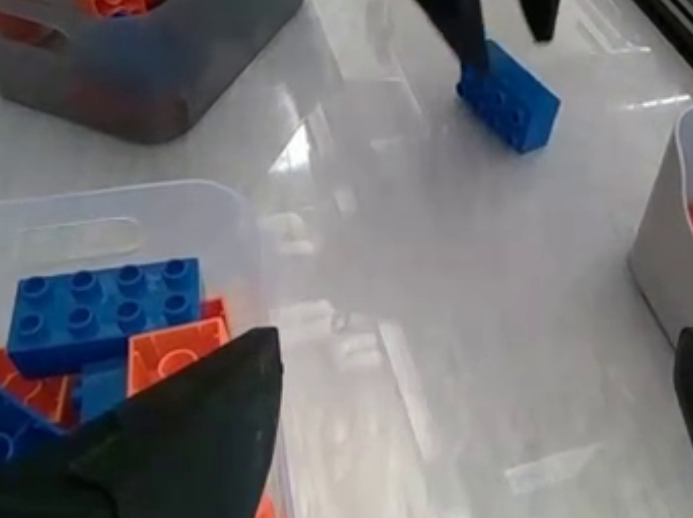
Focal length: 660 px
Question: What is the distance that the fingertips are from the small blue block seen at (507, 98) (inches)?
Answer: That's about 11.0 inches.

